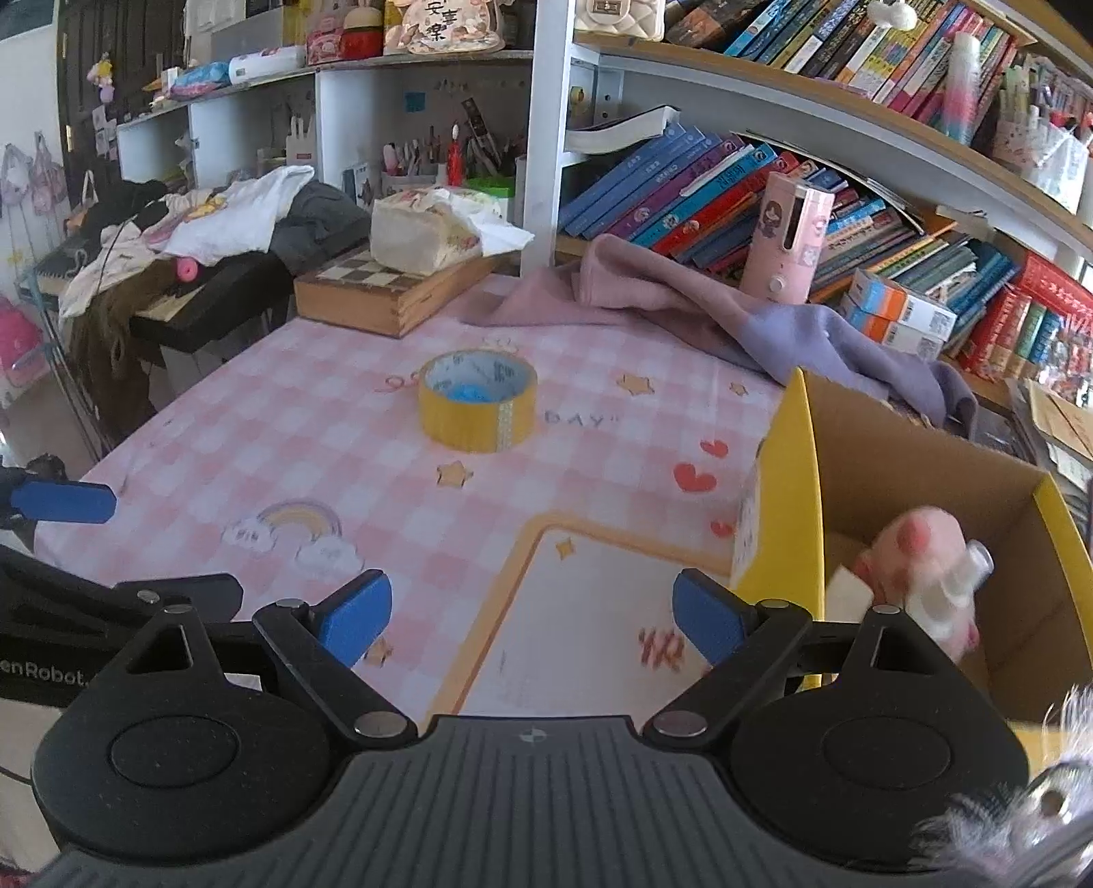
<question>Checking: how far is the yellow cardboard box at <840, 464> from the tape roll at <468, 405>? No need to be exact. Don't use digits.</question>
<answer>twenty-six centimetres</answer>
<question>What gripper opening do I need for the tape roll? No need to be exact. Don't use digits.</question>
<answer>nine centimetres</answer>
<question>At what distance from the camera does the yellow cardboard box appear? No need to be exact. Don't use digits.</question>
<answer>thirty centimetres</answer>
